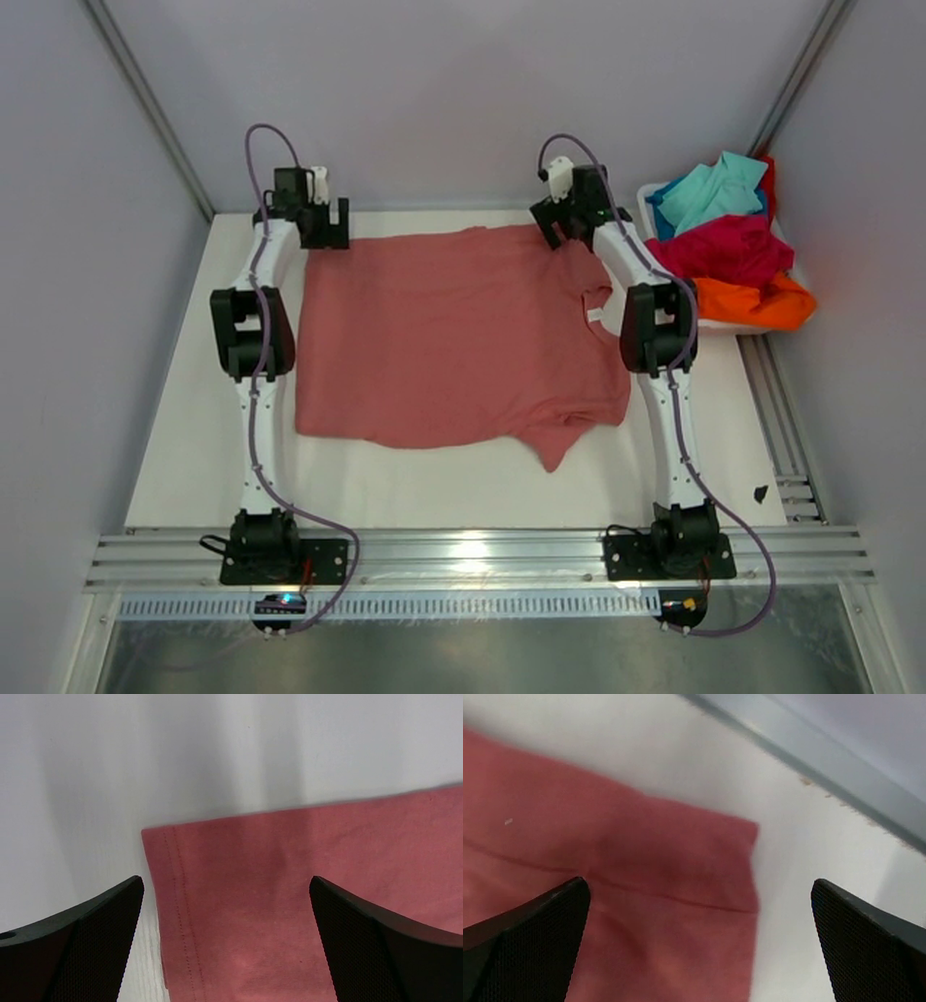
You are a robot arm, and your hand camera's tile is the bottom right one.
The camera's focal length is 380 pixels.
The grey rail @ (801, 753) is located 0.107 meters from the end effector's fingertips.
